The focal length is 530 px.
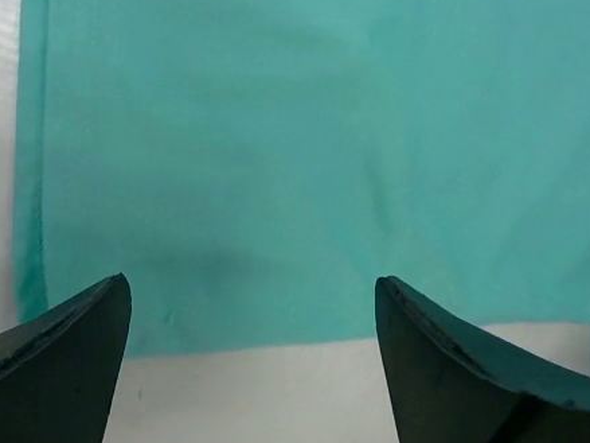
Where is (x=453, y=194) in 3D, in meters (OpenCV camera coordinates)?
(0.084, -0.014, 0.283)

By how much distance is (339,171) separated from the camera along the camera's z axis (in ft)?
0.81

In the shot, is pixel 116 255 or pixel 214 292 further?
pixel 214 292

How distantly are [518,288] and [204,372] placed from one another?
0.645ft

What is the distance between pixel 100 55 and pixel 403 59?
0.14 metres

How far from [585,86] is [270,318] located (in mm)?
233

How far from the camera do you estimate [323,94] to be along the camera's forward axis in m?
0.24

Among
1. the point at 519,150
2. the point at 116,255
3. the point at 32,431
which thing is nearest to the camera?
the point at 32,431

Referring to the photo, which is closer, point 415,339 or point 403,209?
point 415,339

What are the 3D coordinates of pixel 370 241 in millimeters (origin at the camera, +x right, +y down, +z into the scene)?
(37, 10, 264)

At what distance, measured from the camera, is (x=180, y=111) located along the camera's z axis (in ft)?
0.68

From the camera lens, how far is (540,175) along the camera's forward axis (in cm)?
31.4

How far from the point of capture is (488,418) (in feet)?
0.24

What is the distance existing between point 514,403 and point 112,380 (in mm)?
98

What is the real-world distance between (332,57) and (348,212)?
71 mm

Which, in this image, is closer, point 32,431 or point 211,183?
point 32,431

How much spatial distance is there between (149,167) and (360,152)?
100mm

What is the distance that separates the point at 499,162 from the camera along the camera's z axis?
0.30m

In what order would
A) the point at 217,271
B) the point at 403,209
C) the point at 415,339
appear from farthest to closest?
the point at 403,209
the point at 217,271
the point at 415,339

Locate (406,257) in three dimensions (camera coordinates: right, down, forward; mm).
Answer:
(57, 19, 276)

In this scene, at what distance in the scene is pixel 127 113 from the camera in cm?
19.7

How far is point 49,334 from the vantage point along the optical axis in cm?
9.7

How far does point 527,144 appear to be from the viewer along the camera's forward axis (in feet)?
1.00
